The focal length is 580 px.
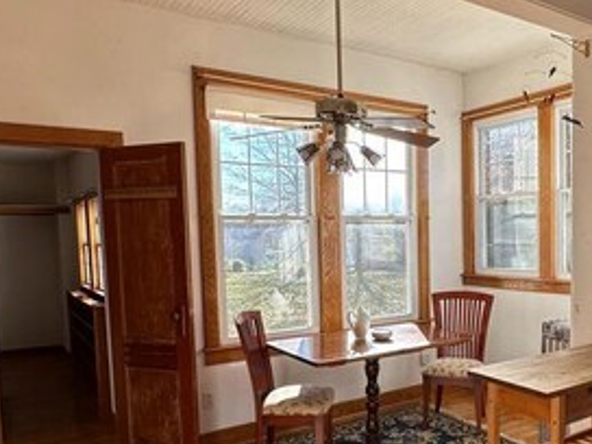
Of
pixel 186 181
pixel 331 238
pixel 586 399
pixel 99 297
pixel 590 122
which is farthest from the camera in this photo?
pixel 99 297

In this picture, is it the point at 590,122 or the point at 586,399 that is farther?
the point at 590,122

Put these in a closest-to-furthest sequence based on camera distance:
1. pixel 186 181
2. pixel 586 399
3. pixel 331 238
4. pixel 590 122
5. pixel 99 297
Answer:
pixel 586 399
pixel 590 122
pixel 186 181
pixel 331 238
pixel 99 297

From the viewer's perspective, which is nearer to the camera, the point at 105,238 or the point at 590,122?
the point at 590,122

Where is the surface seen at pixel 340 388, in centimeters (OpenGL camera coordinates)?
(38, -131, -448)

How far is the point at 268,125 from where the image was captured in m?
4.44

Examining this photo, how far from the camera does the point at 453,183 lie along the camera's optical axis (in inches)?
202

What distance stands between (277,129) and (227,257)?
39.7 inches

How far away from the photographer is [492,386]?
2303mm

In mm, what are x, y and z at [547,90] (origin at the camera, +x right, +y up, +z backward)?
(1950, 1012, -4286)

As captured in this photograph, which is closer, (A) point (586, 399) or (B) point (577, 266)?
(A) point (586, 399)

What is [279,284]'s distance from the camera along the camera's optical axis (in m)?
4.49

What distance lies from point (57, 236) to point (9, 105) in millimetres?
4909

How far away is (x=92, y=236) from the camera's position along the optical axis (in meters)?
6.30

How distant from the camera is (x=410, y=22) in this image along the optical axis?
405 centimetres

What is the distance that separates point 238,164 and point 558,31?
2.34 m

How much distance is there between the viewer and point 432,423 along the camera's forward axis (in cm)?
412

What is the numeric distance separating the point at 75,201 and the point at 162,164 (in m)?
3.71

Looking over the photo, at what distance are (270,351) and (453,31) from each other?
8.52 feet

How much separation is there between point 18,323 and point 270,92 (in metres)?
5.48

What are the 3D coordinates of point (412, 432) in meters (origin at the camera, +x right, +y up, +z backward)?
(0.85, -1.51, -3.98)

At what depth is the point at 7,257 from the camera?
27.2 ft

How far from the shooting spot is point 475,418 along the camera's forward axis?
4.03m
